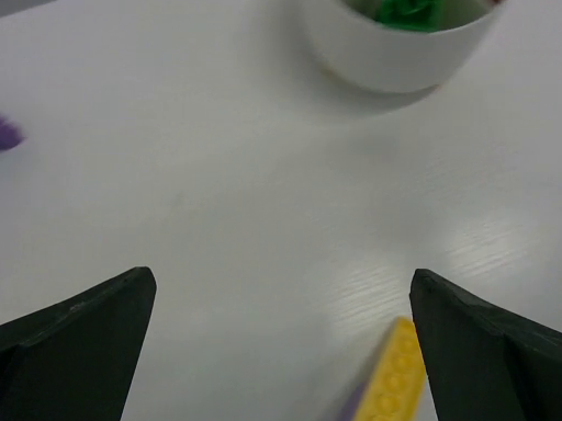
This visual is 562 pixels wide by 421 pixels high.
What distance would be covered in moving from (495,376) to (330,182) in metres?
0.259

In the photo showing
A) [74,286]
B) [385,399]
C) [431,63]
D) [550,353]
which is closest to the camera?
[550,353]

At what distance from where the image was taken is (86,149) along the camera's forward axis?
0.352 meters

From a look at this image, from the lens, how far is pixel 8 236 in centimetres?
33.5

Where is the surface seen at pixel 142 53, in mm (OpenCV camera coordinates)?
(-118, -134, 375)

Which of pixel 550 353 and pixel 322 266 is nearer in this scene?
pixel 550 353

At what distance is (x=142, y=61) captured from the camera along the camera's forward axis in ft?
1.221

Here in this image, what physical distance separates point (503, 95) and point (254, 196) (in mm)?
222

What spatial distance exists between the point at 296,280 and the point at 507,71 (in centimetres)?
24.9

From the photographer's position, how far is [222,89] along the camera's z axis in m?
0.362

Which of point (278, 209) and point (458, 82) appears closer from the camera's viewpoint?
point (278, 209)

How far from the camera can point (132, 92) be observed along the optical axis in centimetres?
36.5

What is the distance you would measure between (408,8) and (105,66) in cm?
25.2

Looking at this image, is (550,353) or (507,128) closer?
(550,353)

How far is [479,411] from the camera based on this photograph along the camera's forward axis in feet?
0.299

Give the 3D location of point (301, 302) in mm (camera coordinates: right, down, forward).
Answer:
(15, 67, 312)

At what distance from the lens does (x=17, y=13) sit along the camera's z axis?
391 millimetres

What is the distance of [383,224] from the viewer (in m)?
0.326

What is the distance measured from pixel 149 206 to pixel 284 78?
15.2 centimetres

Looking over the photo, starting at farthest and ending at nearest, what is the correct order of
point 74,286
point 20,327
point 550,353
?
point 74,286 → point 20,327 → point 550,353

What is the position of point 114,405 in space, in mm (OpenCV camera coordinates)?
(-47, 55, 120)

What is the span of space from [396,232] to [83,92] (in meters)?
0.281

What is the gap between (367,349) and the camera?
0.301m
